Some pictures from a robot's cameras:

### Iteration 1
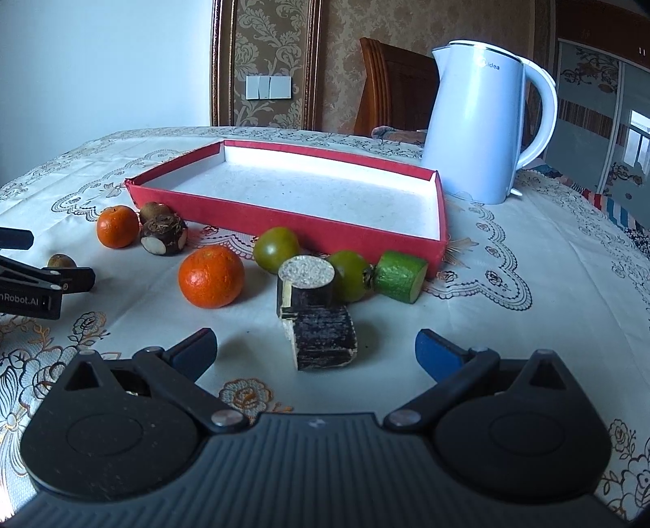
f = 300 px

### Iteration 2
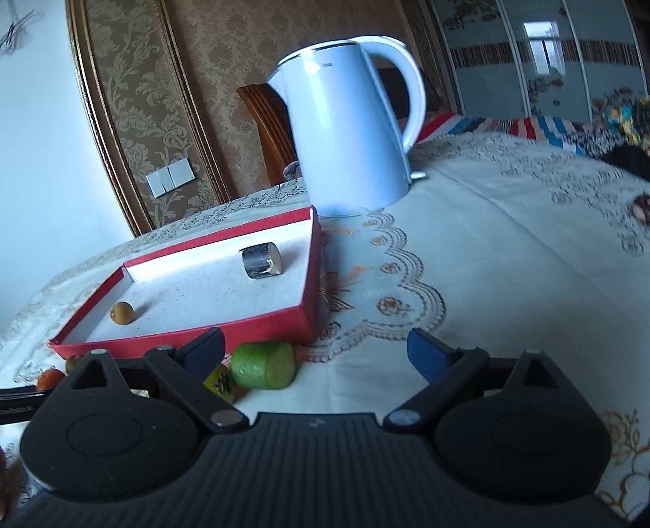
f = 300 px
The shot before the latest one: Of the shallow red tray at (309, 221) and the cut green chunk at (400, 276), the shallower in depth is the cut green chunk.
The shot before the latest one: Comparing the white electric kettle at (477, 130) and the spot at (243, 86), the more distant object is the spot at (243, 86).
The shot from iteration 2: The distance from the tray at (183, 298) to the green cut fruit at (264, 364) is twenty centimetres.
